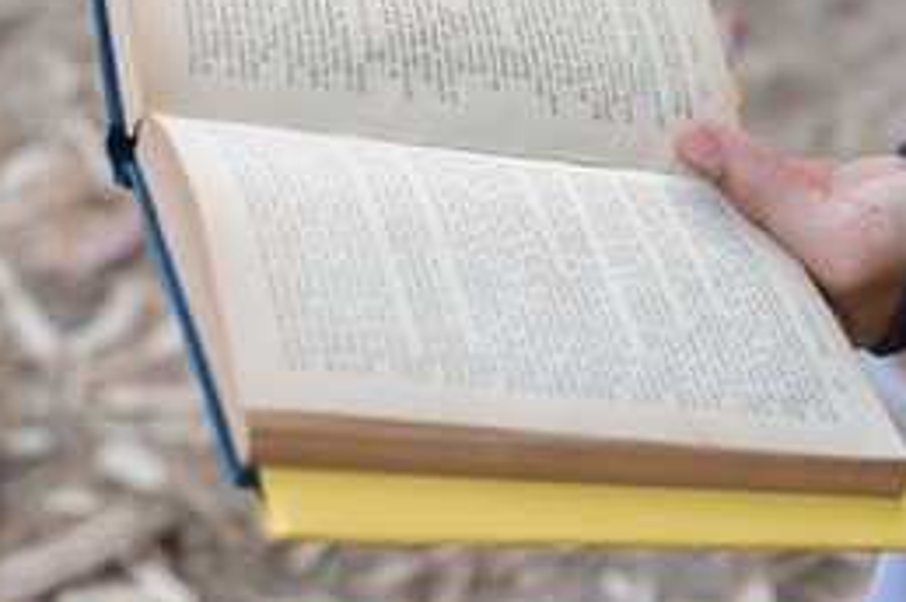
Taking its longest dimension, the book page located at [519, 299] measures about 174 mm.
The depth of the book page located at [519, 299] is 981 mm.
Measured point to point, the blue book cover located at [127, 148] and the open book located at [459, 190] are 96 mm apart.
